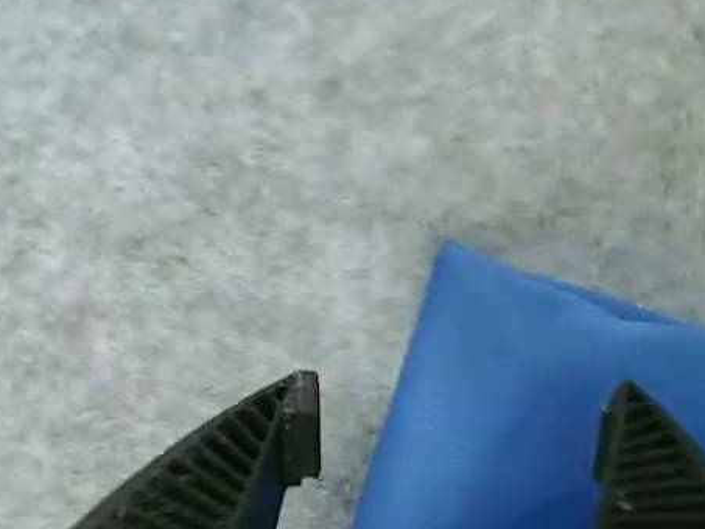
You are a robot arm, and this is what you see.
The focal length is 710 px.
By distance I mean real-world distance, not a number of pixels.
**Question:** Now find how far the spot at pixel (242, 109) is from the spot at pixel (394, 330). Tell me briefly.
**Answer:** About 66 mm.

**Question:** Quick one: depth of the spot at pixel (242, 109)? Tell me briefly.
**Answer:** It's about 163 mm away.

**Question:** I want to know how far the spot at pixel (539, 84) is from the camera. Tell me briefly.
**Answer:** Depth: 167 mm.

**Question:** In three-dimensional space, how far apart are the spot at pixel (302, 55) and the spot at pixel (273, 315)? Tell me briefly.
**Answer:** I get 62 mm.

